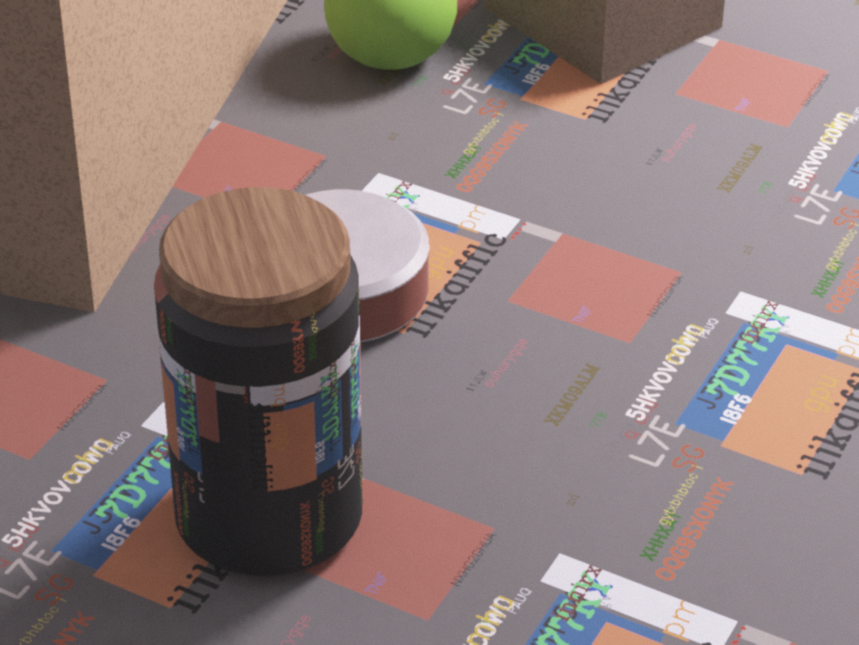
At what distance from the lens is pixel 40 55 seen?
1.03 m

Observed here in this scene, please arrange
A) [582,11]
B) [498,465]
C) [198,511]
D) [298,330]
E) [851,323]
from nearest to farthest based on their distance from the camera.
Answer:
[298,330] < [198,511] < [498,465] < [851,323] < [582,11]

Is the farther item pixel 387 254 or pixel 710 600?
pixel 387 254

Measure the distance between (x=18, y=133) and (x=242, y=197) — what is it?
0.17 metres

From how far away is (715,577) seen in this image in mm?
993

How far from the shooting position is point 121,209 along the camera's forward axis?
1136 millimetres

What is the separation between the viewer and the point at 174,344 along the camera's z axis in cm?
92.1

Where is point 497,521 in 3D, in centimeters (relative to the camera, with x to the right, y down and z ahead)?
(3.0, 8.7, 101.8)

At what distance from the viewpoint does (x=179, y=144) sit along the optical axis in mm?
1204

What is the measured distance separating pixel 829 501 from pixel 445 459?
0.566 feet

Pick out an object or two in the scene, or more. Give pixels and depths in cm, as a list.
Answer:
- jar (261,379): 91.3 cm

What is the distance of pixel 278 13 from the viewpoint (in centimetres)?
133.2

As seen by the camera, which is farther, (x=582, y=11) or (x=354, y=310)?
(x=582, y=11)

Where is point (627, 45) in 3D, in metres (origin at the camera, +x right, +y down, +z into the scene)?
(0.109, -0.152, 1.275)

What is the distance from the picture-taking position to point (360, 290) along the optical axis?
108.7 cm

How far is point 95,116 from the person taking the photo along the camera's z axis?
108.0cm

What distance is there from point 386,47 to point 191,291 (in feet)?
1.27

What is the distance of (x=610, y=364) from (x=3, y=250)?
0.973 ft
